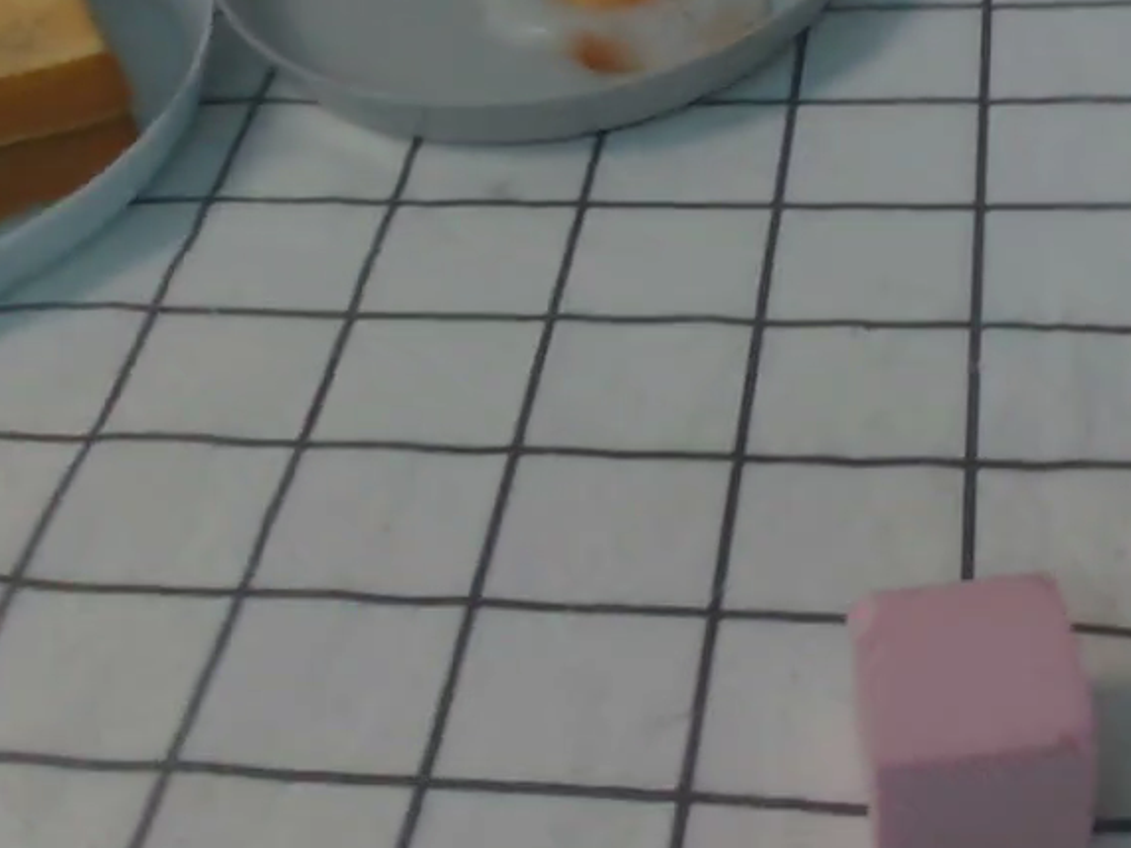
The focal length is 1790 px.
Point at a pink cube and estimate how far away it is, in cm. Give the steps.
Position in the image: (971, 688)
Opposite edges: (862, 741), (1092, 712)
Apparent size = sqrt((1092 - 862)**2 + (741 - 712)**2) = 232 px
Real size ~ 3.6 cm
Depth = focal length * real size / apparent size = 1790 * 3.6 / 232 = 27.8 cm
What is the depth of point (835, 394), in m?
0.39
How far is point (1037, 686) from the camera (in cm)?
28.2
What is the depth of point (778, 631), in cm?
34.2
